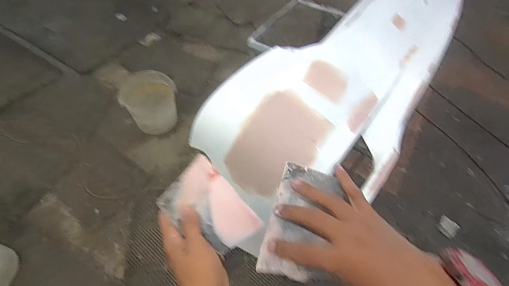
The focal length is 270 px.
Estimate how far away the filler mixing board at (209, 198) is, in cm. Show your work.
Edge pixels: (180, 173), (241, 242)
Actual size ≈ 13.6 cm
Size in the image = √((241 − 180)² + (242 − 173)²) = 92 px
Depth = focal length × actual size / size in the image = 270 × 13.6 / 92 = 39.9 cm
